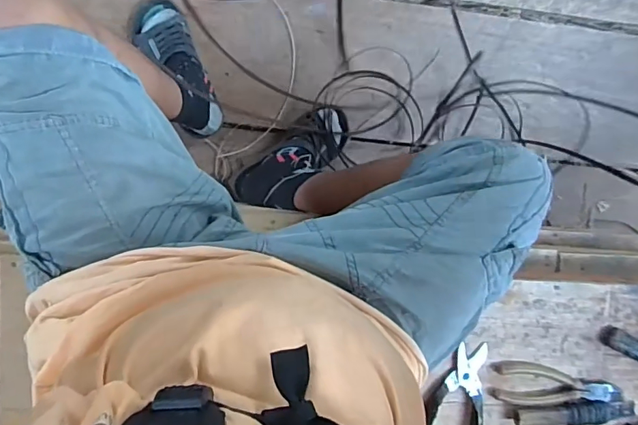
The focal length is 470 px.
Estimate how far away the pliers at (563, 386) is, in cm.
61.8
